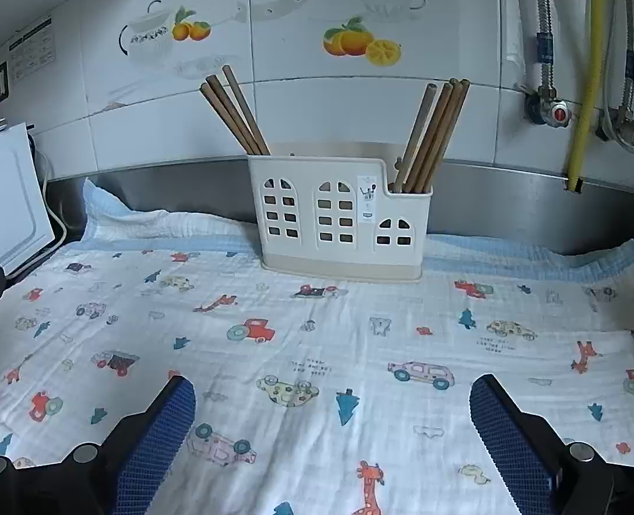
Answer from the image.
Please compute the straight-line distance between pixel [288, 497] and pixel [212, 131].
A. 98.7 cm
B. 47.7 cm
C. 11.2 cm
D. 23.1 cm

B. 47.7 cm

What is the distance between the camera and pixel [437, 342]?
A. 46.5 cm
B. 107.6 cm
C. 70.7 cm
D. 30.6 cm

D. 30.6 cm

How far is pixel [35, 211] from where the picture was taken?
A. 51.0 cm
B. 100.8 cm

A. 51.0 cm

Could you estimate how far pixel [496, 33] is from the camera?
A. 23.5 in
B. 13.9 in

B. 13.9 in

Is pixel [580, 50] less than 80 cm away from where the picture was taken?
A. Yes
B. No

A. Yes

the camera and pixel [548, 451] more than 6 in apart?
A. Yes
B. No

B. No

